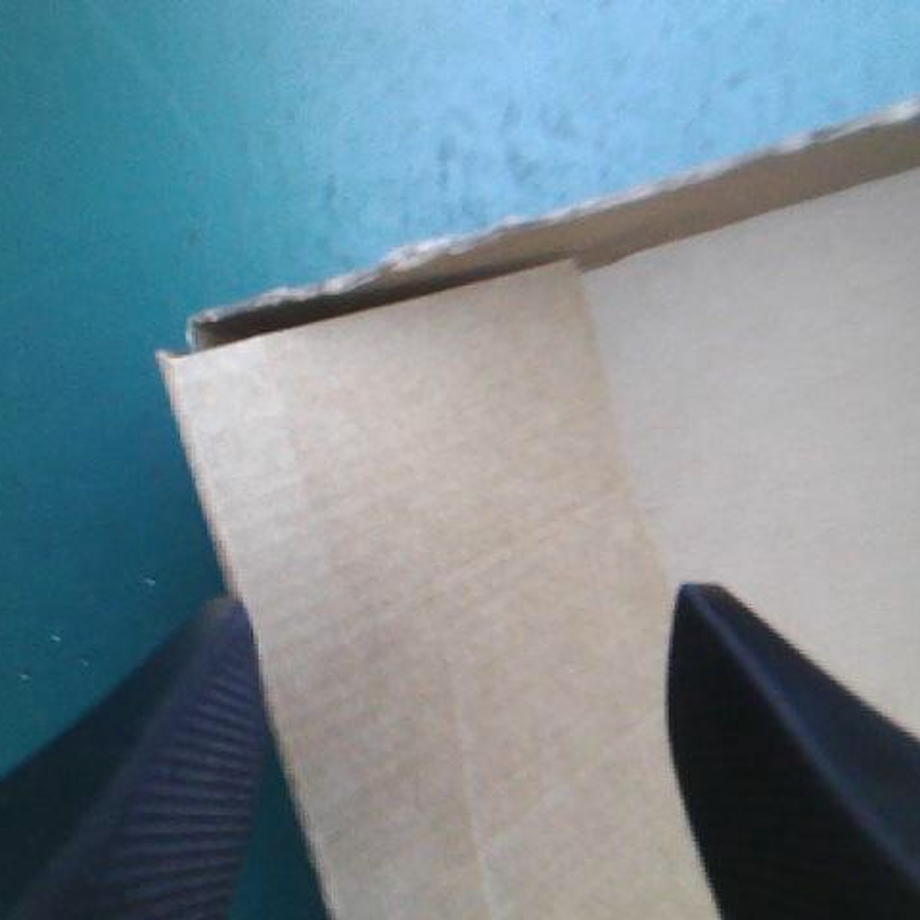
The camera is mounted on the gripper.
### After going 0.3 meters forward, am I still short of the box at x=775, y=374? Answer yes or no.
No.

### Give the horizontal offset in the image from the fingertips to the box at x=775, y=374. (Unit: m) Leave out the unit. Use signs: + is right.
0.090

